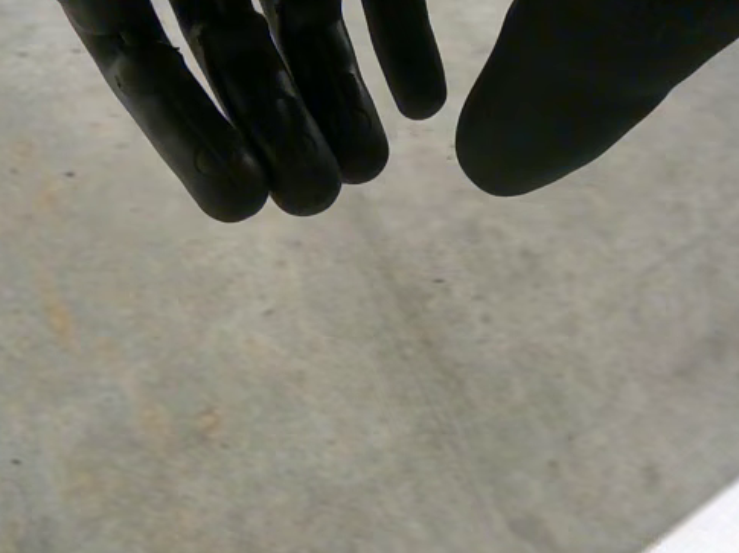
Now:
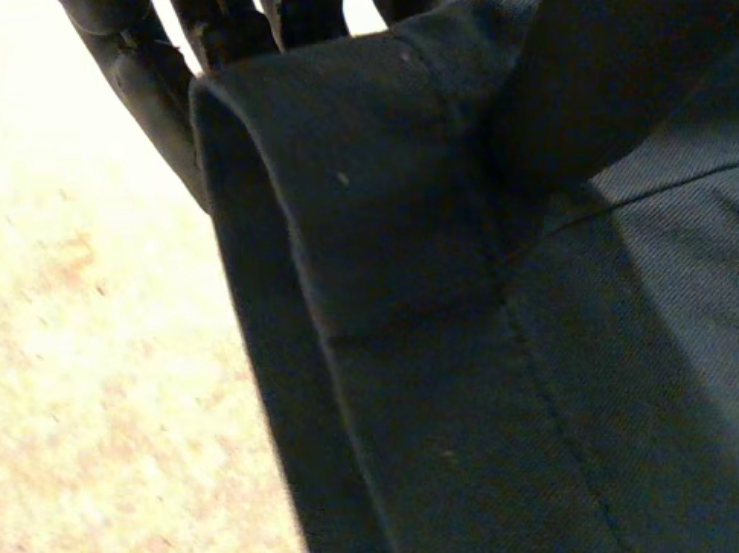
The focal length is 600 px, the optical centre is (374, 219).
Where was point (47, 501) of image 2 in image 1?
out of view
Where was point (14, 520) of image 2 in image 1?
out of view
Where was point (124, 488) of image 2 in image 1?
out of view
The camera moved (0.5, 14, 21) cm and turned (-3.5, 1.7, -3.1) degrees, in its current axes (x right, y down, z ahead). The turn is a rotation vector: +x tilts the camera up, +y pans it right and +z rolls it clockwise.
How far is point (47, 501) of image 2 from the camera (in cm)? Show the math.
Match in image 1: out of view, so can't triangulate
Estimated depth: about 39.3 cm
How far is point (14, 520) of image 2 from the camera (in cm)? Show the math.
Match in image 1: out of view, so can't triangulate
Estimated depth: about 38.9 cm
